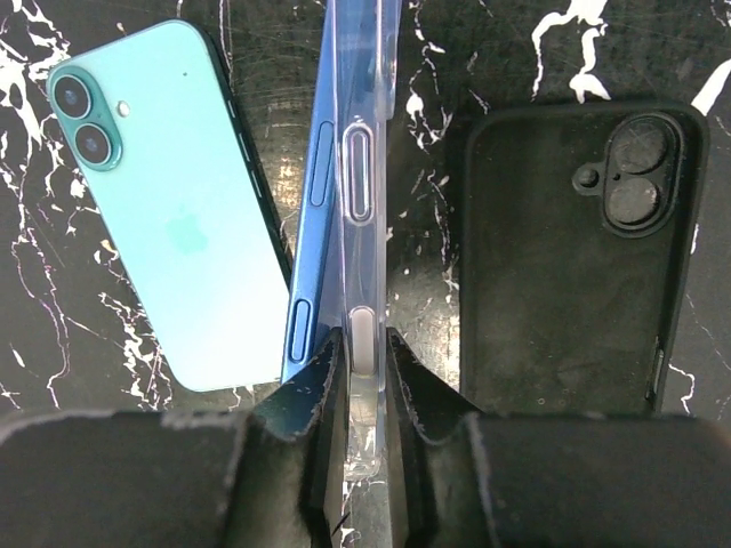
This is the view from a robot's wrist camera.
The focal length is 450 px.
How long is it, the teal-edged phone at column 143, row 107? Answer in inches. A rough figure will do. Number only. 6
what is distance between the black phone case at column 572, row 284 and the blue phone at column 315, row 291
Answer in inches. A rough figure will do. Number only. 4
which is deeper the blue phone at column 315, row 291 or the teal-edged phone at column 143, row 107 teal-edged phone
